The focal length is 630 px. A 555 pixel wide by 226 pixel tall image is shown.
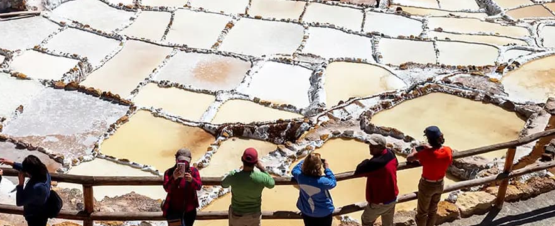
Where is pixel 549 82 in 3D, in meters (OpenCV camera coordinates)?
(6.62, -0.74, 16.52)

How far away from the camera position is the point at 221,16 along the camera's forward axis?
21.3 metres

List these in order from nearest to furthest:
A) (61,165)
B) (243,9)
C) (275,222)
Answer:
(275,222)
(61,165)
(243,9)

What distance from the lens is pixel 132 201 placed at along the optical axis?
983 centimetres

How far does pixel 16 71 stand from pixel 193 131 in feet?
19.6

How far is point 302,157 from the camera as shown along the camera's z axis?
12260 mm

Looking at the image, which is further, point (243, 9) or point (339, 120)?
point (243, 9)

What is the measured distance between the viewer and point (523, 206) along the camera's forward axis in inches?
326

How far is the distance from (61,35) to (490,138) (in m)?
12.7

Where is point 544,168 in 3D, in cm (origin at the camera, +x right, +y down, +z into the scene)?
(325, 69, 823)

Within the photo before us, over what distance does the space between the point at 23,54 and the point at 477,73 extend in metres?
12.3

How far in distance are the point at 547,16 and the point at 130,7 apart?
15.1m

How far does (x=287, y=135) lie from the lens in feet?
46.2

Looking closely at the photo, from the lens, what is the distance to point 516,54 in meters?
19.1

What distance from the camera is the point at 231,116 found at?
591 inches

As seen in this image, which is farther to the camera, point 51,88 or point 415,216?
point 51,88

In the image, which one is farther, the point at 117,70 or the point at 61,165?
the point at 117,70

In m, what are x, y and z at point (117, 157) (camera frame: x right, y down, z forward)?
(-3.33, 0.92, 12.94)

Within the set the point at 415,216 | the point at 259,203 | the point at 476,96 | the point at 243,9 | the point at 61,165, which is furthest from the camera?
the point at 243,9

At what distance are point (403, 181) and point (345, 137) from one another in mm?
1749

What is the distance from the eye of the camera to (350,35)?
2052cm

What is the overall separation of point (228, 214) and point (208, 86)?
1038 cm

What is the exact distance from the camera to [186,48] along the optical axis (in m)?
18.7
